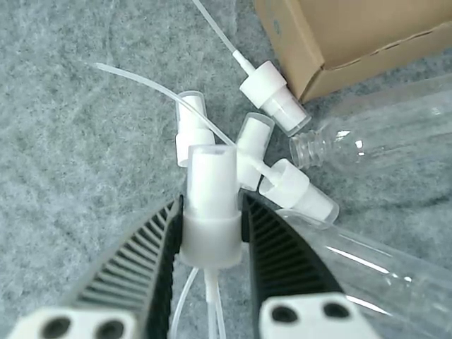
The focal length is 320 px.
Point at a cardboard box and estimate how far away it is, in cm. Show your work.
Position in the image: (339, 42)
Endpoints: (274, 51), (439, 51)
Size in pixels = 439 - 274 = 165 px
Physical size: about 9.1 cm
Distance = focal length * physical size / size in pixels = 320 * 9.1 / 165 = 17.6 cm
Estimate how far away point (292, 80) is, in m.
0.169
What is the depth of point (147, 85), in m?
0.186
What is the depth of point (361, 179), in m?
0.174
